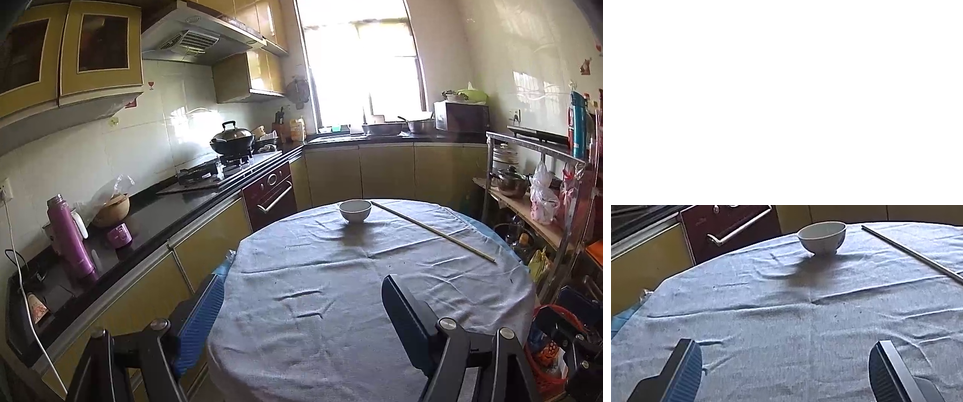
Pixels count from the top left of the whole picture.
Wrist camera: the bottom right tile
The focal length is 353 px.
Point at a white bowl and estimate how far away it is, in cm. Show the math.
Position in the image: (822, 237)
Edges: (799, 240), (845, 236)
Span in the image = √((845 − 799)² + (240 − 236)²) = 46 px
Actual span ≈ 10.3 cm
Distance from the camera = focal length × actual span / span in the image = 353 × 10.3 / 46 = 79.0 cm
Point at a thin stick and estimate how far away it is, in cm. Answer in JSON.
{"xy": [942, 270], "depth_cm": 61.0}
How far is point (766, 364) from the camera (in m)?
0.480
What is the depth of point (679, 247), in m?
1.026
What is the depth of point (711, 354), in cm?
52.7
